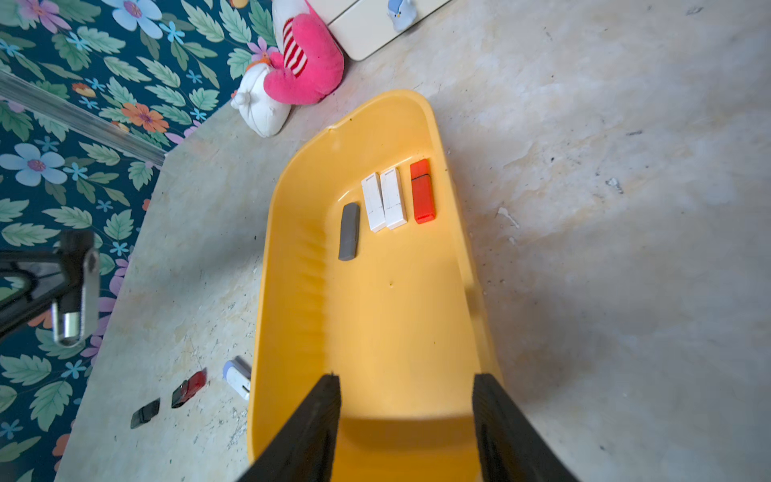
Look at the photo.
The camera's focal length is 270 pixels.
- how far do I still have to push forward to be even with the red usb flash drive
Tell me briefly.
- Estimated 0.143 meters.
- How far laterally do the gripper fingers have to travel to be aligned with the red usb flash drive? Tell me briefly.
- Maybe 0.022 meters right.
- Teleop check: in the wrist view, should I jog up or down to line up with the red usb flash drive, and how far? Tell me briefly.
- 0.009 meters up relative to the gripper axis.
